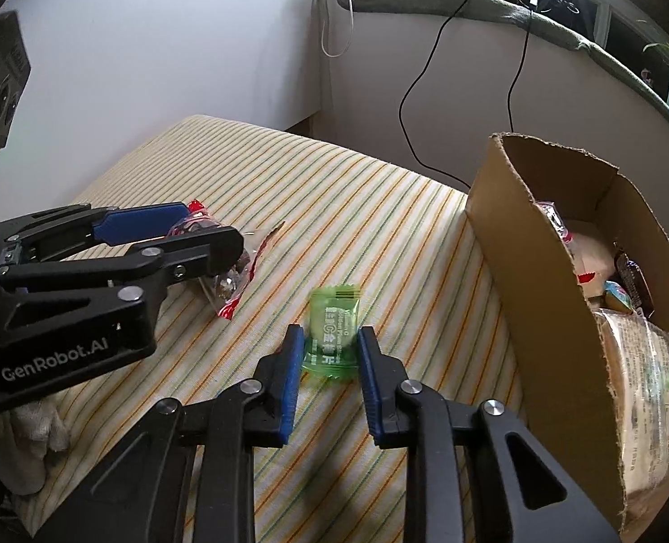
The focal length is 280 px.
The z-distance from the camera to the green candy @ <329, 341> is 120mm.
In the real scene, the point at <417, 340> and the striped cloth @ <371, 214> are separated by 85mm, point to point.
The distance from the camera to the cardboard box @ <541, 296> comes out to 94mm.
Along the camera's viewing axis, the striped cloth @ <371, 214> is 171mm out.
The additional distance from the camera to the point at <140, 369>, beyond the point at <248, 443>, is 51mm.
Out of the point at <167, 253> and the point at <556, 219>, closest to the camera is the point at <167, 253>.
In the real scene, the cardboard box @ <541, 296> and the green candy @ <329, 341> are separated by 96mm, point to point.
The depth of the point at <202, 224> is 126mm.
